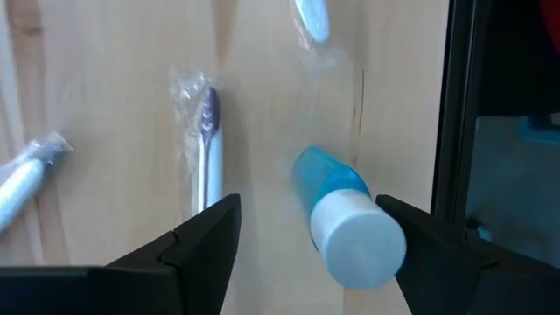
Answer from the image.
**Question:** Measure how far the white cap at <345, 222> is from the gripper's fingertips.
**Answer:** around 1.5 inches

